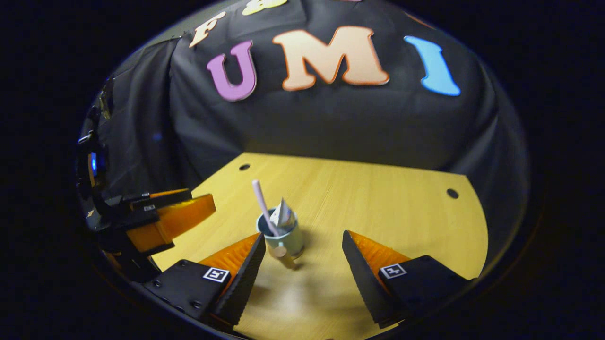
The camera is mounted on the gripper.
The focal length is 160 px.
Q: Please give distance of the spot at pixel (x=205, y=193) from the spot at pixel (x=251, y=65). Use mm. Roughly is fine. Tell me briefly.
A: Around 626 mm.
Q: Are the camera and the spot at pixel (x=388, y=227) less than 470 mm apart? (Y/N)
A: Y
Q: I'd like the distance from the camera to the spot at pixel (x=251, y=65). Use mm. Roughly is fine. Tell me briefly.
A: 416 mm.
Q: Distance of the spot at pixel (x=205, y=193) from the lens? Use mm. Roughly is fine. Tell me briefly.
A: Looks like 545 mm.
Q: please estimate depth for the spot at pixel (x=419, y=120)
Use mm. Roughly is fine. Tell me briefly.
A: Roughly 374 mm.
Q: Estimate the camera's range to the spot at pixel (x=317, y=152). Use mm. Roughly is fine. Tell me briefly.
A: About 617 mm from the camera.
